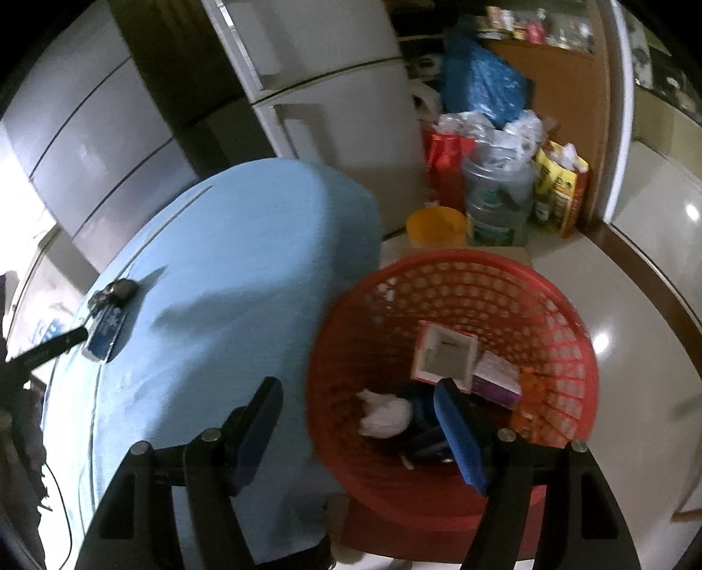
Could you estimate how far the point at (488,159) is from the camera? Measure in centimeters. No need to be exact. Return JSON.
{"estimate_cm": 76}
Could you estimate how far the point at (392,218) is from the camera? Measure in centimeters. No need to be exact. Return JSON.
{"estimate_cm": 104}
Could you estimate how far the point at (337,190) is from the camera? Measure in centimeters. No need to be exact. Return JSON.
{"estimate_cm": 31}
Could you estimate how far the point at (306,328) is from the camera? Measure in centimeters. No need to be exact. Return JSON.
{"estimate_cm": 19}
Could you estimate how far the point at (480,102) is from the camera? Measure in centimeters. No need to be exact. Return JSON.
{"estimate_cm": 78}
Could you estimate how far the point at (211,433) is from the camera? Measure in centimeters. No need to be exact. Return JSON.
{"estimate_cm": 7}
